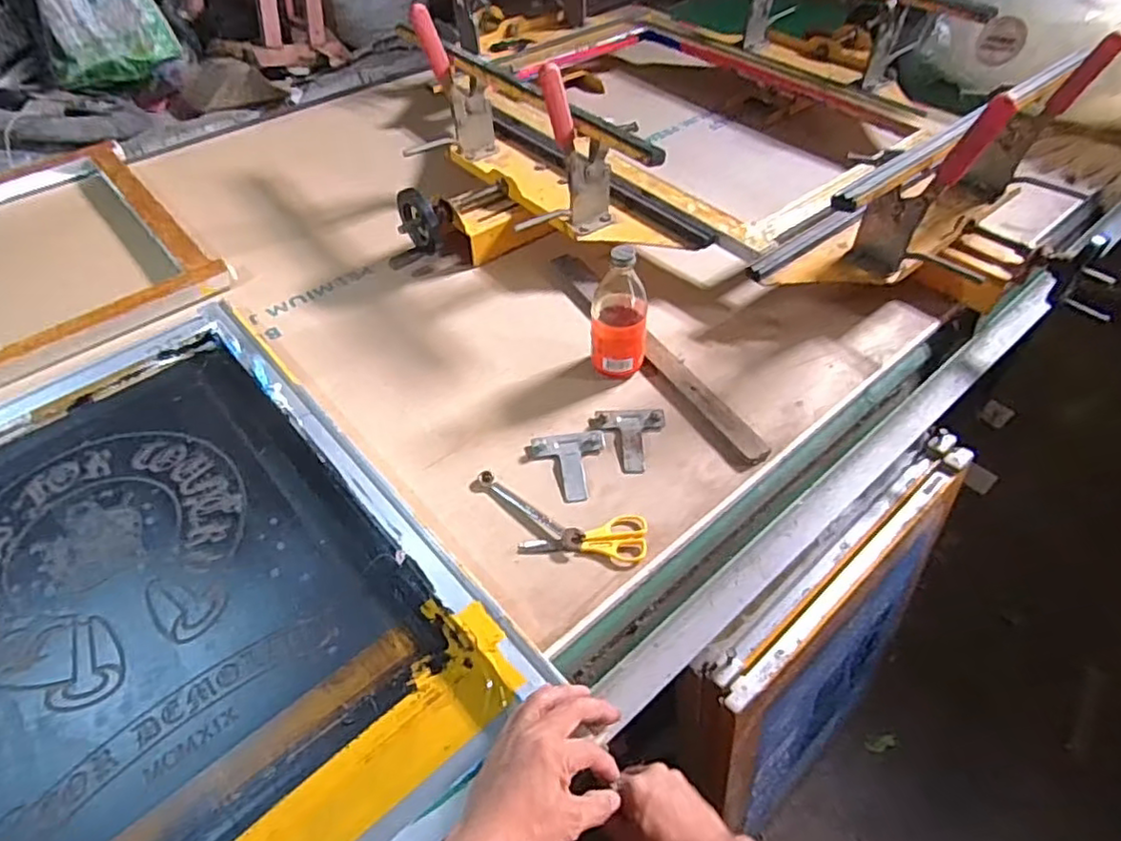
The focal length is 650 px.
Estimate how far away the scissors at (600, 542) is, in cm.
66.2
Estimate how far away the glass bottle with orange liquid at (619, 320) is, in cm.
77.0
